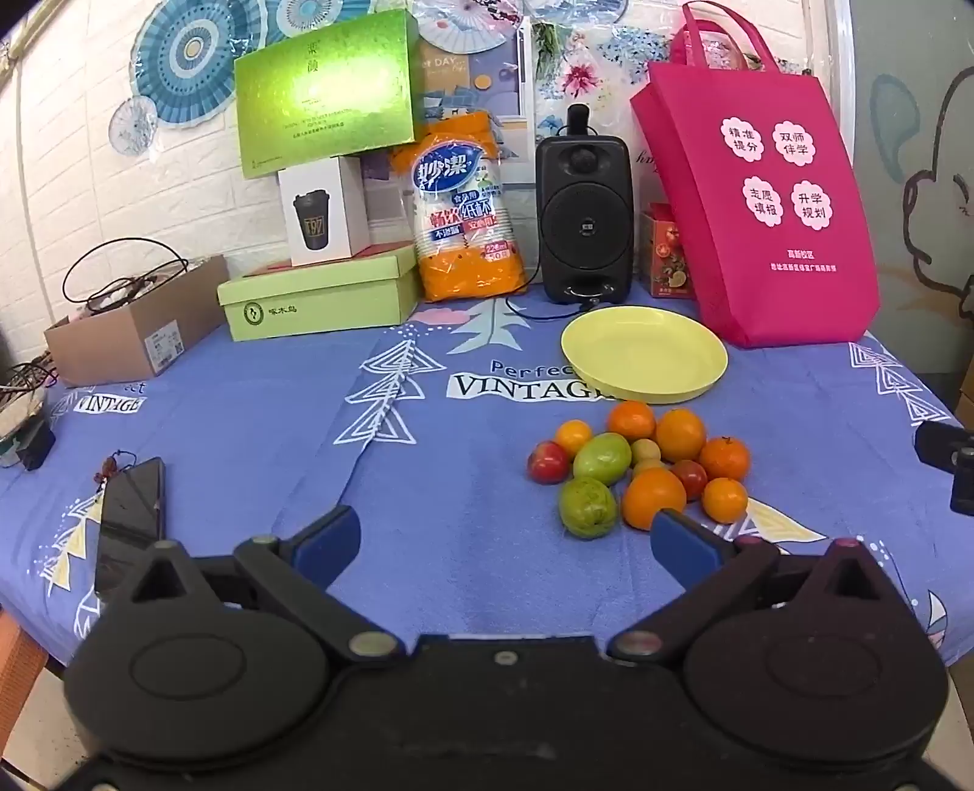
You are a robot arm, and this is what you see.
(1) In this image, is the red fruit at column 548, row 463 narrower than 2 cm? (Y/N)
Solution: N.
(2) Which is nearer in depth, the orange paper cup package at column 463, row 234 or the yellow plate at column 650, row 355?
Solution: yellow plate
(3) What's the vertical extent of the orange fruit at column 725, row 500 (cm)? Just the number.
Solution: 2.7
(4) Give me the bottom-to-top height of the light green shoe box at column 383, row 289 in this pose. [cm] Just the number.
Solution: 8.5
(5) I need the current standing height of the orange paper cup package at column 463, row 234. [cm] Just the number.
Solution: 24.7
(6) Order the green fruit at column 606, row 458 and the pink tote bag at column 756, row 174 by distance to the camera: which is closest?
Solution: green fruit
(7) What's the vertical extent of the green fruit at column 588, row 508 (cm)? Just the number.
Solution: 2.8
